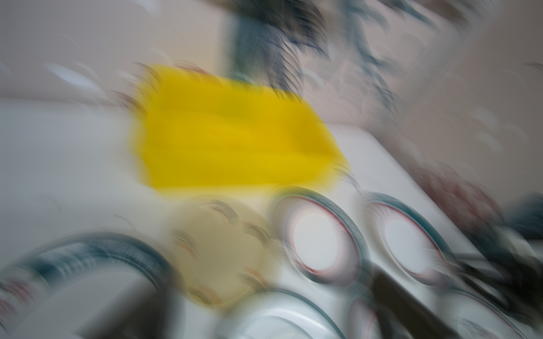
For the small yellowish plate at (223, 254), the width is 5.9 inches.
